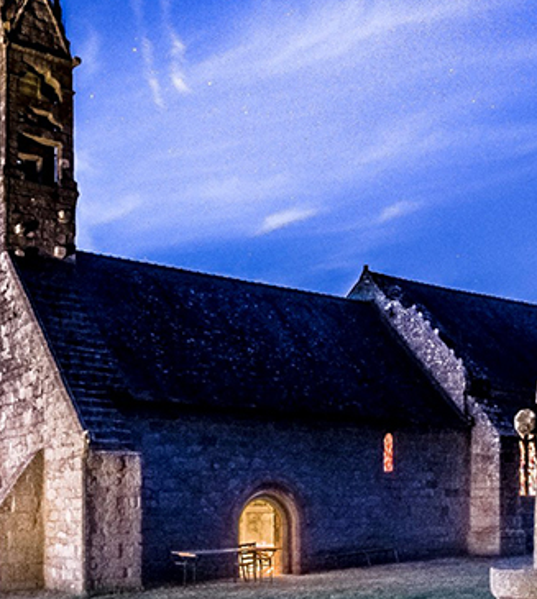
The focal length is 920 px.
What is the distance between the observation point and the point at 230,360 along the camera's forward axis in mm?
23538

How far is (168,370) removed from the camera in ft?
71.9

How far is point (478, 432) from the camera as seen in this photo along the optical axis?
27.0 meters

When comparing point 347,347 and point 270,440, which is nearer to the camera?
point 270,440

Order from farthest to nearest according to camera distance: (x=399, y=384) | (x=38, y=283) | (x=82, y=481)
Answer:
(x=399, y=384), (x=38, y=283), (x=82, y=481)

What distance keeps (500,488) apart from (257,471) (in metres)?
7.98

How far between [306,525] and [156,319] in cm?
636

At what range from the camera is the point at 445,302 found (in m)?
32.1

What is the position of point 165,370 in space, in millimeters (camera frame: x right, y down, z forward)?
(-2425, 1650, 21846)

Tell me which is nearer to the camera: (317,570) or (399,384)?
(317,570)

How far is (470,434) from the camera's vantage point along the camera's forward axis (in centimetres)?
2727

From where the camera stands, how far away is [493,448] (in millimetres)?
26457

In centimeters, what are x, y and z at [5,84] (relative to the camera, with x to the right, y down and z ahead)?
(-659, -540, 2302)

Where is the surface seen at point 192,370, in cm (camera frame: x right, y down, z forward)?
(-181, 169, 2233)

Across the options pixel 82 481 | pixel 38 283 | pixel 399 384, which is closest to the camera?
pixel 82 481

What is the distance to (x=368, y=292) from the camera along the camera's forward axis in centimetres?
3155

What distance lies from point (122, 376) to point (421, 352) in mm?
11408

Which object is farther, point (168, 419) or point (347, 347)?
point (347, 347)

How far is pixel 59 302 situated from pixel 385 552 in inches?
422

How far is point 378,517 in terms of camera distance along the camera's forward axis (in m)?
24.7

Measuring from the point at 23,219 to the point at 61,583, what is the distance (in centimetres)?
872

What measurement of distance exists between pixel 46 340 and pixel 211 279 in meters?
7.46

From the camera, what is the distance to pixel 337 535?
933 inches
